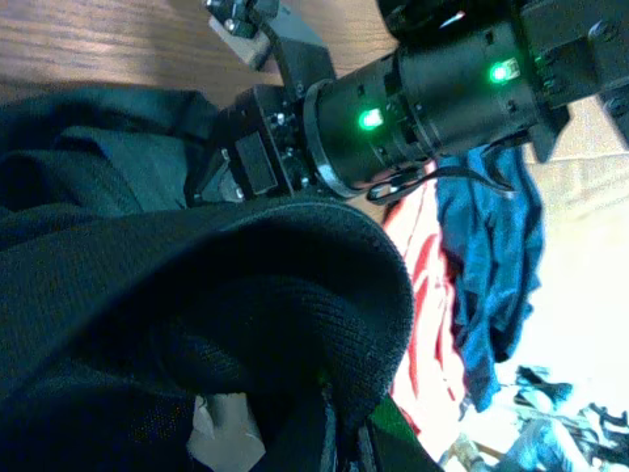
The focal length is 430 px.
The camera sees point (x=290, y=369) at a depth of 9.1 centimeters.
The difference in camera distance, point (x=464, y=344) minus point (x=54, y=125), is 36.2 centimeters.
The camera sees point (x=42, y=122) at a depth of 22.4 centimeters.
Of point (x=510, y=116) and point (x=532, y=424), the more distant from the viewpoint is point (x=532, y=424).
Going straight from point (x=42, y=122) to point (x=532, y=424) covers 227.5 centimeters.
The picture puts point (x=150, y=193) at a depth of 22.3 centimeters.
